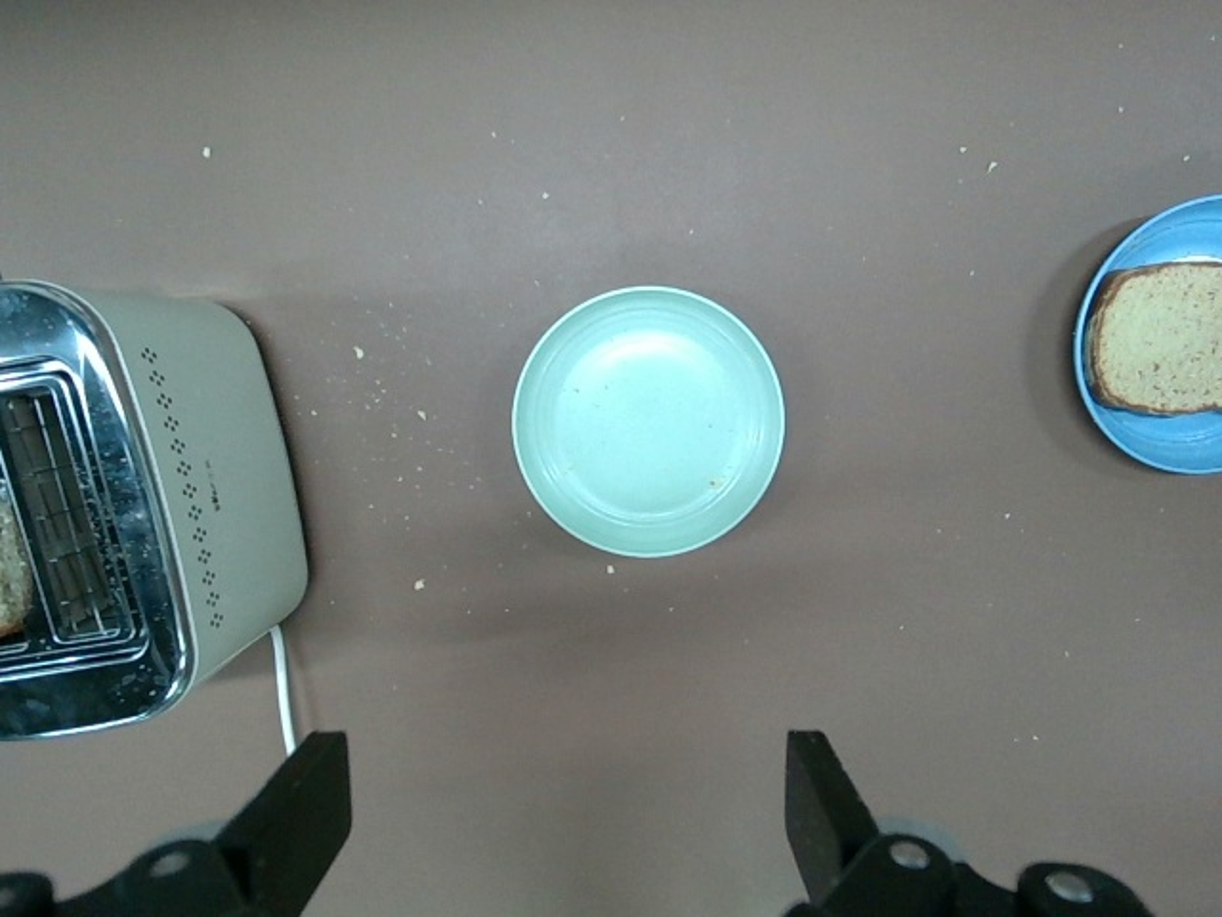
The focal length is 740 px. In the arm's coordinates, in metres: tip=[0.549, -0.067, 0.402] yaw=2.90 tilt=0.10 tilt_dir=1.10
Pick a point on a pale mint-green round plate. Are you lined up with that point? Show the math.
Pale mint-green round plate: at (646, 402)
Spot straight below the gripper: (615, 449)
Error right in the picture ≈ 0.023 m
Error up in the picture ≈ 0.036 m
Picture right, in the arm's axes = (cos(yaw), sin(yaw)) = (cos(2.90), sin(2.90)) = (-0.971, 0.239)
Picture up, in the arm's axes = (-sin(yaw), cos(yaw)) = (-0.239, -0.971)
Move = error right × picture right + error up × picture up = 0.023 × (-0.971, 0.239) + 0.036 × (-0.239, -0.971) = (-0.031, -0.029) m
Goal = tip + move = (0.549, -0.067) + (-0.031, -0.029) = (0.518, -0.096) m
Distance to move = √((-0.031)² + (-0.029)²) = 0.042 m
Lined up (within 0.02 m)? 0.042 ≥ 0.02, so no
